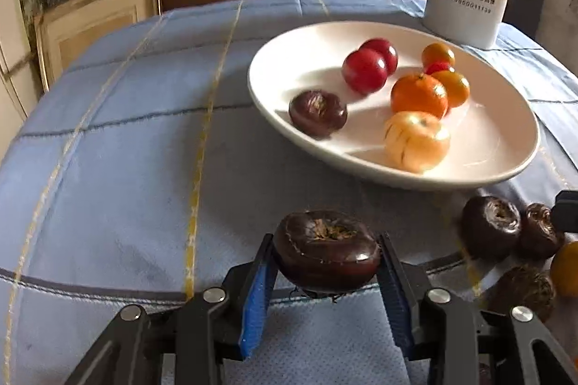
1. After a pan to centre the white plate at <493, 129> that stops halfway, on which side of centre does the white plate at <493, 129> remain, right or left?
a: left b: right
b
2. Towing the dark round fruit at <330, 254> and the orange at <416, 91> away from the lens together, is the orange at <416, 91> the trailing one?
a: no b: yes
a
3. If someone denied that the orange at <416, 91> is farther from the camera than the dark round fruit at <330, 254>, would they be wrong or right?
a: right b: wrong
b
